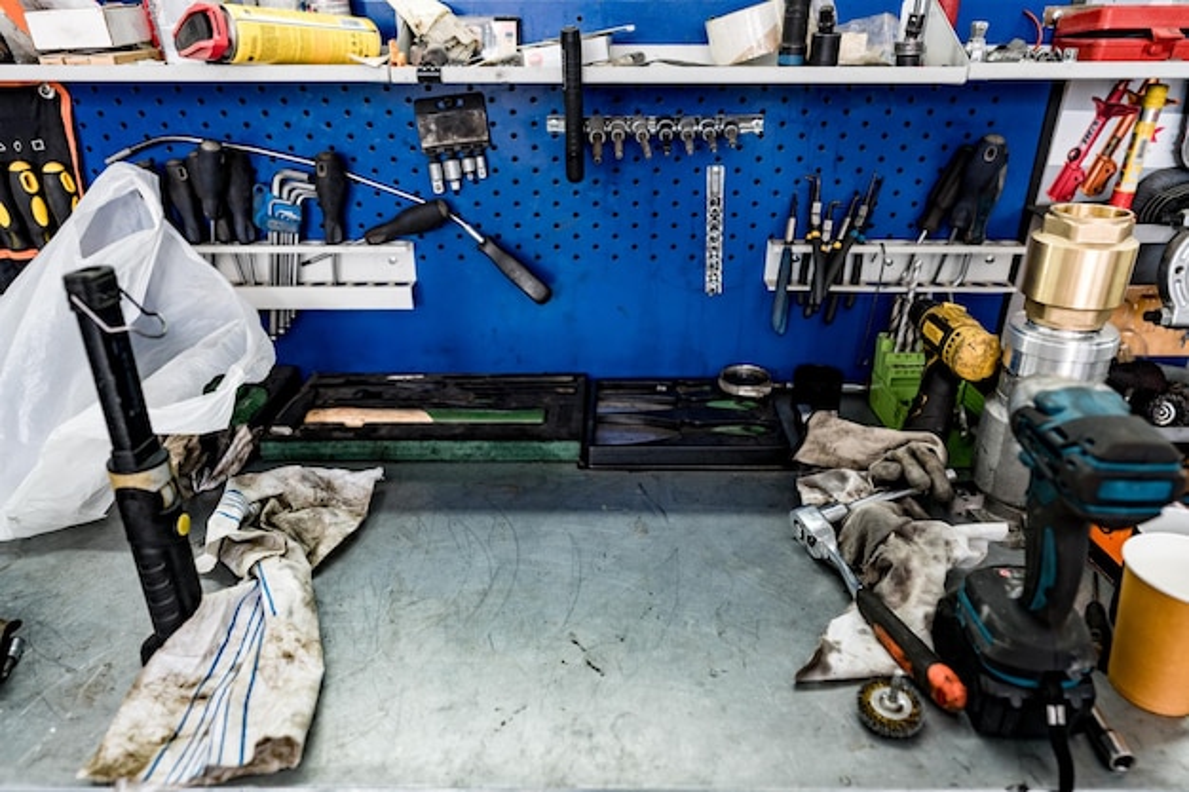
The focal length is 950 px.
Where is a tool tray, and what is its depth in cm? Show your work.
Location: (443, 424)
Opposite edges: (268, 428), (584, 409)
Size in the image = sqrt((584 - 268)^2 + (428 - 409)^2) = 317 px
True size: about 34.8 cm
Depth = focal length * true size / size in the image = 950 * 34.8 / 317 = 104.3 cm
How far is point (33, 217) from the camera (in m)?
1.03
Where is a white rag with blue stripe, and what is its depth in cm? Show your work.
Location: (240, 644)
Opposite edges: (164, 785), (335, 470)
Size in the image = sqrt((335 - 164)^2 + (785 - 470)^2) = 358 px
True size: about 27.5 cm
Depth = focal length * true size / size in the image = 950 * 27.5 / 358 = 73.0 cm
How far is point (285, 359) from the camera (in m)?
1.17
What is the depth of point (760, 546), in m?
0.88
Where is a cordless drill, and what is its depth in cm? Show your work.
Location: (1039, 593)
Opposite edges: (990, 734), (1112, 392)
Size in the image = sqrt((1112 - 990)^2 + (734 - 392)^2) = 363 px
True size: about 24.7 cm
Depth = focal length * true size / size in the image = 950 * 24.7 / 363 = 64.6 cm
